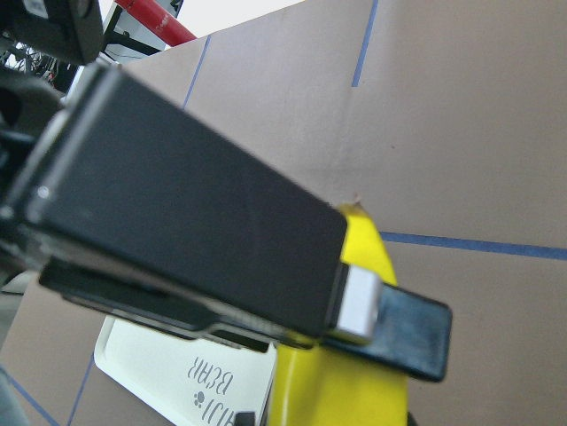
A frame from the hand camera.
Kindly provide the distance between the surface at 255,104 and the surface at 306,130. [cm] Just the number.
14.2
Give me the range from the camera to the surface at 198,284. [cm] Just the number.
7.0
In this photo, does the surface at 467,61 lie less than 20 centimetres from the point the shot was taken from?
no
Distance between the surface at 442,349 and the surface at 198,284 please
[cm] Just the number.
7.4
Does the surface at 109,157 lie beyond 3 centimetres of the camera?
yes
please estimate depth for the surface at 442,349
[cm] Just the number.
11.0
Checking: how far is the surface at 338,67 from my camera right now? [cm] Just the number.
59.1
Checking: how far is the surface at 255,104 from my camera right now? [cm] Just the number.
68.6
